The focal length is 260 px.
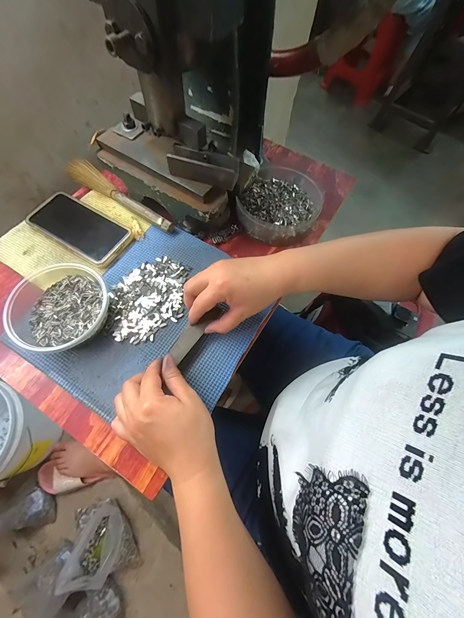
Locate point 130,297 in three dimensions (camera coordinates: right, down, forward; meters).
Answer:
(-0.139, -0.016, 0.356)

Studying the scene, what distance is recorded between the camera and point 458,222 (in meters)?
1.768

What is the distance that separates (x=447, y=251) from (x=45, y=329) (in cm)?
47.3

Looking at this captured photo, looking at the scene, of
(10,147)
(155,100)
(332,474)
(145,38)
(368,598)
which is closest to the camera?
(368,598)

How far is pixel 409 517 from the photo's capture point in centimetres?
16.0

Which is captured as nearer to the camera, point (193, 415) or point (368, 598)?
point (368, 598)

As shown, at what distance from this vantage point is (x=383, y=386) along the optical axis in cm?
21.3

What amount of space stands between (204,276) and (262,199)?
0.681ft

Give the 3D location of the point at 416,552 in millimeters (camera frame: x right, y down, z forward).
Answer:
(105, 139, 148)

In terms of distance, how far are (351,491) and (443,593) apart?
58mm

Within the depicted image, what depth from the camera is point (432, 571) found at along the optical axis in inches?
5.52

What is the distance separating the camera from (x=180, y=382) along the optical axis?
28.7 cm

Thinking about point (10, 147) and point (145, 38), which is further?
point (10, 147)

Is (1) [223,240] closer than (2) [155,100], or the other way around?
(2) [155,100]

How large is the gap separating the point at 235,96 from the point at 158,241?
22.8cm

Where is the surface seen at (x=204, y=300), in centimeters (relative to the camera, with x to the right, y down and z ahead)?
(-3.1, -0.9, 29.3)

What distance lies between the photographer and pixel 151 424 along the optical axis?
0.246m

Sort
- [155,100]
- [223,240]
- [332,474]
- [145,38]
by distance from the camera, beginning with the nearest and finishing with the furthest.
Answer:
[332,474]
[145,38]
[155,100]
[223,240]

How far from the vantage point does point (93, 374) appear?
323 millimetres

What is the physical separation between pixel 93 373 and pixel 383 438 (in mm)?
313

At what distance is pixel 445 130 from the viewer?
6.281ft

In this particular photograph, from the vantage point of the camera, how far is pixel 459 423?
0.175 m

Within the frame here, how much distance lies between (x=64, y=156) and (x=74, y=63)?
15.7 cm
